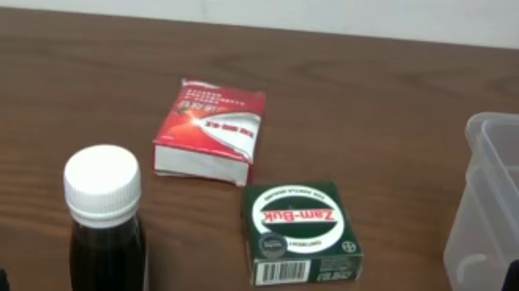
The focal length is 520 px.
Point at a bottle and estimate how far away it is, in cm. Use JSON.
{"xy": [108, 256], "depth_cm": 20.8}
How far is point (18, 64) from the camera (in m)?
0.502
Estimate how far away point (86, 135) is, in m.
0.410
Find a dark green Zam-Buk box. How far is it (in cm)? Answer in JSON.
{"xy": [306, 250], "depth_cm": 29.0}
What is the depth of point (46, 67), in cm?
49.9
